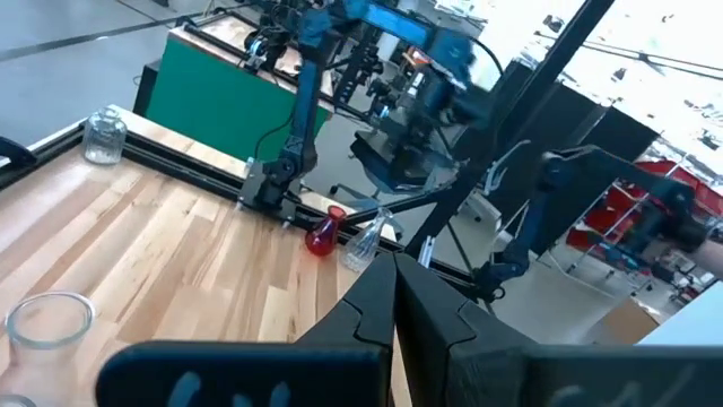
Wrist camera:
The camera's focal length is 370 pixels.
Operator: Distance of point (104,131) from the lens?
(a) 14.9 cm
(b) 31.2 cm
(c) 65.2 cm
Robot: (c)
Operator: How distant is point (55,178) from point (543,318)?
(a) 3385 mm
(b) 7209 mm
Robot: (a)
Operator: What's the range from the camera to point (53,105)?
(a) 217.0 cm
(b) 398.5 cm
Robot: (a)
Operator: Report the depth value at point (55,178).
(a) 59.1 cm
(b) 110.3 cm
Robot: (a)
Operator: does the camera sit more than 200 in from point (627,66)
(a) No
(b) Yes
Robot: (a)
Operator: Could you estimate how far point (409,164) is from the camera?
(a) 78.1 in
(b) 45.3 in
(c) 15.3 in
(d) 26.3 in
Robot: (d)
